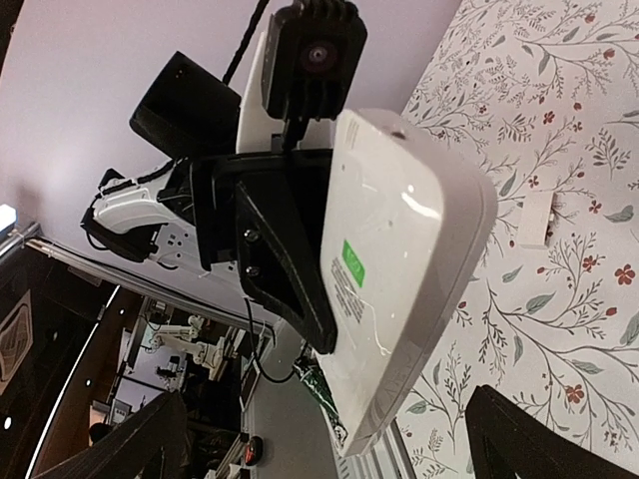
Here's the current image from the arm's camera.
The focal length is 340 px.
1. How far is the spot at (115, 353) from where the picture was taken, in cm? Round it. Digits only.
388
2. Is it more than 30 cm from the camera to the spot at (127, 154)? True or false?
true
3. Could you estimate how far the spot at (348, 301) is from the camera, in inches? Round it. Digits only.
4
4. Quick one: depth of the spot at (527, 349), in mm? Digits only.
245
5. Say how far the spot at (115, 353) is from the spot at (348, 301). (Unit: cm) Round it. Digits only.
496
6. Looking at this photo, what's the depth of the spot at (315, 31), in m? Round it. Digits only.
0.11
